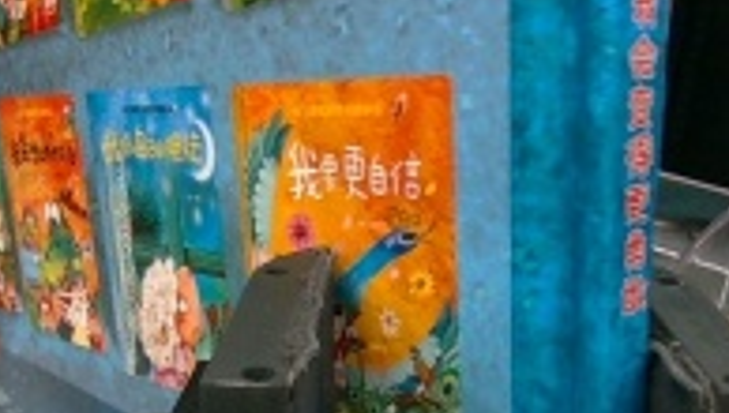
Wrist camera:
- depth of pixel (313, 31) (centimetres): 11.1
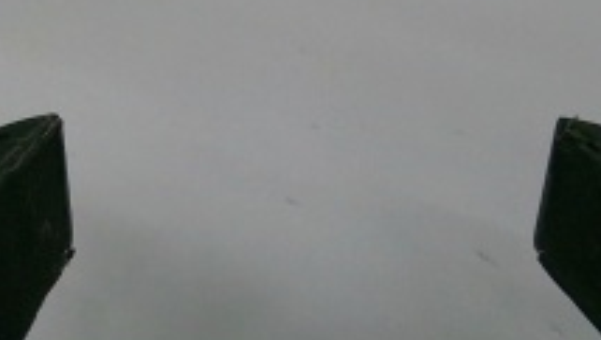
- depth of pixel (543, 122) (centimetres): 17.9
